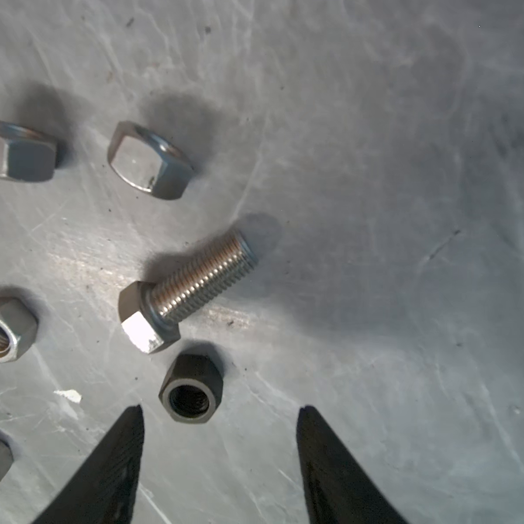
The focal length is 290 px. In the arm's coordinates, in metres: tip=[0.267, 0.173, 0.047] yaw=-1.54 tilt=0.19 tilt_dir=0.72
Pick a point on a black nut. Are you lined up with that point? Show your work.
Black nut: pixel (195, 366)
Where the gripper would land: (225, 351)
Gap right in the picture ≈ -0.011 m
Gap up in the picture ≈ -0.002 m
Picture right, in the arm's axes = (cos(yaw), sin(yaw)) = (cos(-1.54), sin(-1.54)) = (0.031, -1.000)
Picture up, in the arm's axes = (-sin(yaw), cos(yaw)) = (1.000, 0.031)
Move = gap right · picture right + gap up · picture up = -0.011 · (0.031, -1.000) + (-0.002) · (1.000, 0.031) = (-0.002, 0.011) m
New position = tip + move = (0.267, 0.173) + (-0.002, 0.011) = (0.265, 0.184) m
Length of the move = √((-0.002)² + 0.011²) = 0.011 m
Lined up (within 0.02 m)? 0.011 < 0.02, so yes
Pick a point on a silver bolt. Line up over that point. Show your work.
Silver bolt: pixel (155, 306)
Where the gripper would land: (225, 351)
Gap right in the picture ≈ -0.023 m
Gap up in the picture ≈ 0.029 m
Picture right, in the arm's axes = (cos(yaw), sin(yaw)) = (cos(-1.54), sin(-1.54)) = (0.031, -1.000)
Picture up, in the arm's axes = (-sin(yaw), cos(yaw)) = (1.000, 0.031)
Move = gap right · picture right + gap up · picture up = -0.023 · (0.031, -1.000) + 0.029 · (1.000, 0.031) = (0.028, 0.024) m
New position = tip + move = (0.267, 0.173) + (0.028, 0.024) = (0.295, 0.197) m
Length of the move = √(0.028² + 0.024²) = 0.037 m
Already lined up (within 0.02 m)? 0.037 ≥ 0.02, so no
